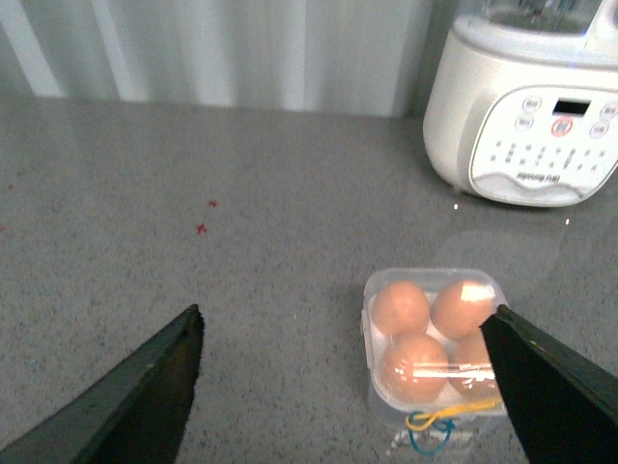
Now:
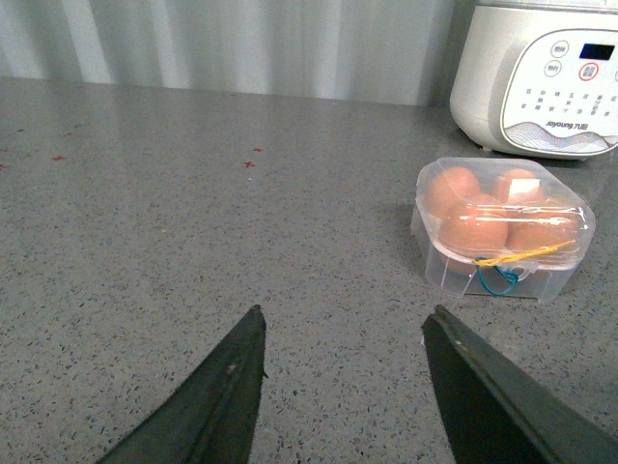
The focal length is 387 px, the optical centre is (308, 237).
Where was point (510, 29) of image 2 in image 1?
[480, 76]
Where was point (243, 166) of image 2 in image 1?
[195, 233]
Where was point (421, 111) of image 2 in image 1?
[395, 127]
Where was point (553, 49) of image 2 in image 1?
[525, 104]
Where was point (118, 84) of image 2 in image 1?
[69, 99]
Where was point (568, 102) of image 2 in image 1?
[539, 156]
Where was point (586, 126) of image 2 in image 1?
[558, 178]
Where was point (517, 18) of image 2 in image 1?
[488, 66]
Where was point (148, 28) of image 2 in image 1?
[95, 36]
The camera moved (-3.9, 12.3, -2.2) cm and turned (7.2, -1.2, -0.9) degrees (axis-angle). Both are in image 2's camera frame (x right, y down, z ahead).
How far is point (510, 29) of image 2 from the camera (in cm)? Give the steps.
In image 1: (480, 76)
Lens distortion: small
Without the rotation = (480, 76) rotated by (-7.2, 1.2, 0.9) degrees = (484, 132)
Parallax in y = 132 - 29 = 103 px
Pixels from centre = 132 - 237 = -105 px
Depth = (focal length · move down - pixels from centre · move ahead) / parallax = (387 · 12.3 - (-105) · (-2.2)) / 103 = (4760.1 - 231) / 103 = 4529.1 / 103 = 44.0 cm
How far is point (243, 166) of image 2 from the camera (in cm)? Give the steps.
In image 1: (195, 233)
Lens distortion: small
Without the rotation = (195, 233) rotated by (-7.2, 1.2, 0.9) degrees = (203, 280)
Parallax in y = 280 - 166 = 114 px
Pixels from centre = 280 - 237 = 43 px
Depth = (focal length · move down - pixels from centre · move ahead) / parallax = (387 · 12.3 - 43 · (-2.2)) / 114 = (4760.1 - (-94.6)) / 114 = 4854.7 / 114 = 42.6 cm
